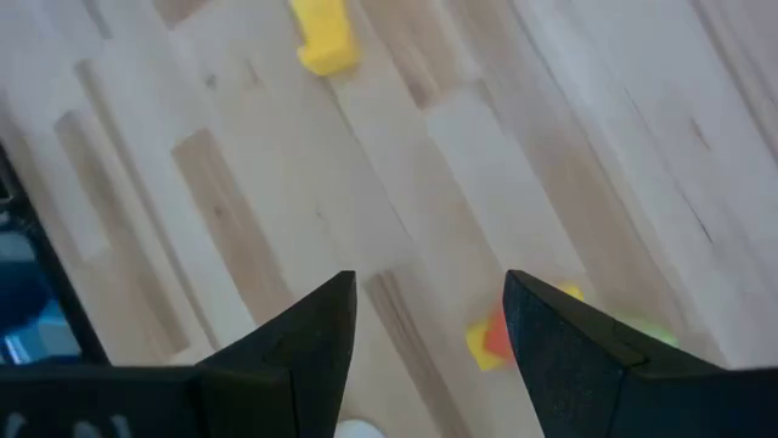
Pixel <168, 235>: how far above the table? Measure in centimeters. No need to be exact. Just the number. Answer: 0
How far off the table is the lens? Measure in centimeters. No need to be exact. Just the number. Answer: 25
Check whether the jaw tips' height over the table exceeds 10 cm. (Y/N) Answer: Y
